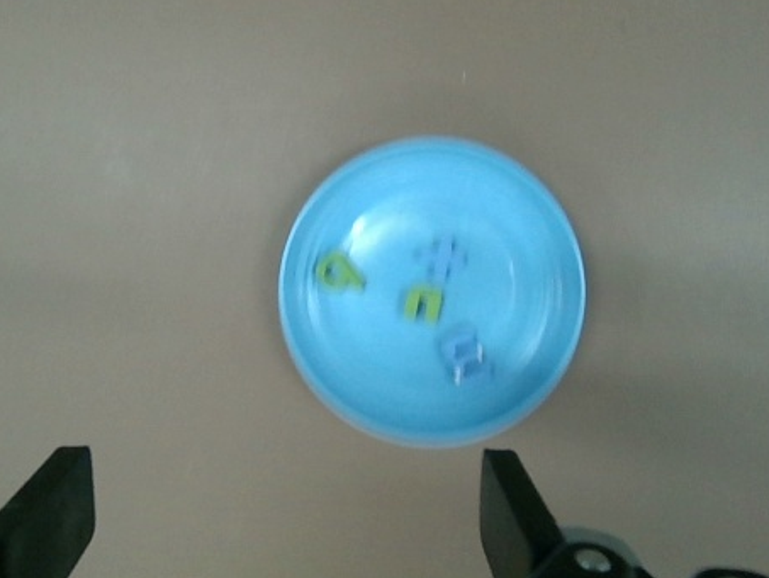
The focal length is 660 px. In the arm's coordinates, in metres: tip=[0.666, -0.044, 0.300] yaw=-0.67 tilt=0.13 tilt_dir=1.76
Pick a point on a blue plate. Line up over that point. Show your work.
Blue plate: pixel (433, 288)
Where the gripper would land: (357, 325)
Gap right in the picture ≈ 0.053 m
Gap up in the picture ≈ 0.025 m
Picture right, in the arm's axes = (cos(yaw), sin(yaw)) = (cos(-0.67), sin(-0.67)) = (0.784, -0.621)
Picture up, in the arm's axes = (-sin(yaw), cos(yaw)) = (0.621, 0.784)
Move = gap right × picture right + gap up × picture up = 0.053 × (0.784, -0.621) + 0.025 × (0.621, 0.784) = (0.057, -0.013) m
New position = tip + move = (0.666, -0.044) + (0.057, -0.013) = (0.723, -0.057) m
Distance to move = √(0.057² + (-0.013)²) = 0.058 m
Lined up to begin with (within 0.02 m)? 0.058 ≥ 0.02, so no
